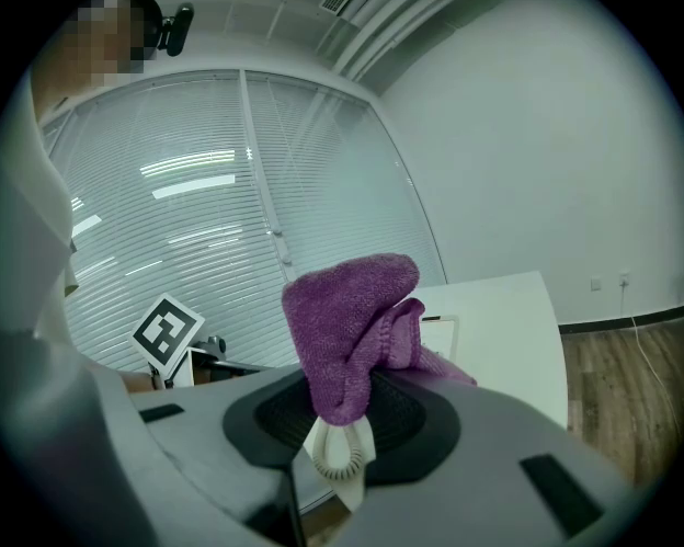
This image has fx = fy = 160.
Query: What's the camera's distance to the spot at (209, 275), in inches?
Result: 16.8 inches.
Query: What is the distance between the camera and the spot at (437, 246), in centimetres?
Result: 116.8 centimetres.
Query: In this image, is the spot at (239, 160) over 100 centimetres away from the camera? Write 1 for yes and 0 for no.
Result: 0
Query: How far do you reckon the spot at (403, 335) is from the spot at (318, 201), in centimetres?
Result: 71.6 centimetres.
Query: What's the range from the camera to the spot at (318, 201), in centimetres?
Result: 69.1 centimetres.
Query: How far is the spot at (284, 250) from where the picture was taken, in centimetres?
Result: 53.8 centimetres.
